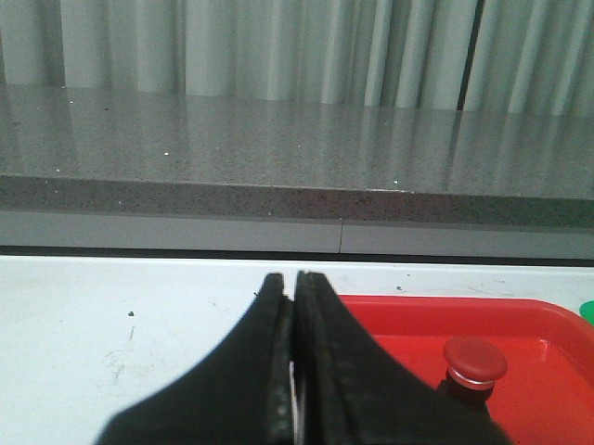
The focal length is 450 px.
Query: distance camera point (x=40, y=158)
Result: 21.9 inches
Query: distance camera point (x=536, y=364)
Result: 15.7 inches
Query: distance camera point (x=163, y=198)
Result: 20.3 inches
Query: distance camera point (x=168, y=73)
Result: 41.2 inches
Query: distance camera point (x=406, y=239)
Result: 22.3 inches
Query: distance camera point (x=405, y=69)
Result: 39.9 inches
